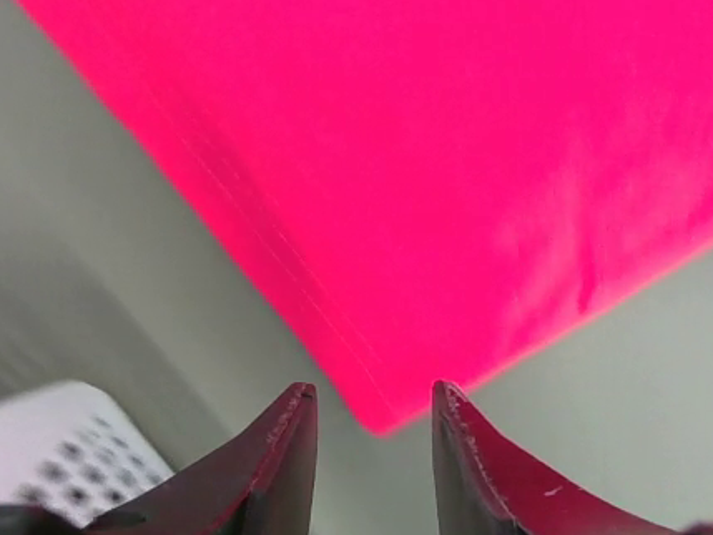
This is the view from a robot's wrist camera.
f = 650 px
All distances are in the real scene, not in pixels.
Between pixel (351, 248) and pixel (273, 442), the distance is twelve centimetres.
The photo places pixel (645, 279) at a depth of twenty-one centimetres.
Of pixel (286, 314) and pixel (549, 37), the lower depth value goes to pixel (549, 37).
